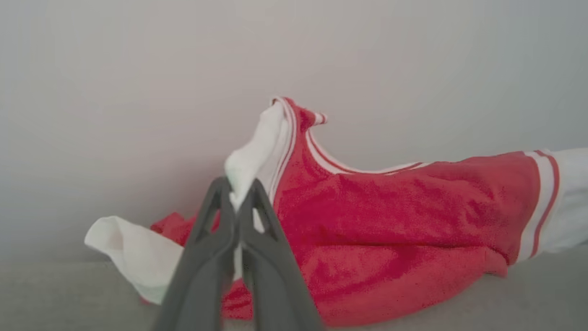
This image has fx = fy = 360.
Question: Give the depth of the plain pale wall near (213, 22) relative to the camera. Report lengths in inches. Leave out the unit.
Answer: 8.8

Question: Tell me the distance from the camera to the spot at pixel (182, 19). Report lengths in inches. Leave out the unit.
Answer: 8.5

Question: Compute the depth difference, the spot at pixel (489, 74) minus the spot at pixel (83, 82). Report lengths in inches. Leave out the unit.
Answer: 4.2

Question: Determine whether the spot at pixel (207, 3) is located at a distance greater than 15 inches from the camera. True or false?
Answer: false

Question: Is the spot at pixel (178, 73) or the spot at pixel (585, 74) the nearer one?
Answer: spot at pixel (178, 73)

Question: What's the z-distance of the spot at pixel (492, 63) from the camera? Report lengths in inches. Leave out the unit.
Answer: 12.8

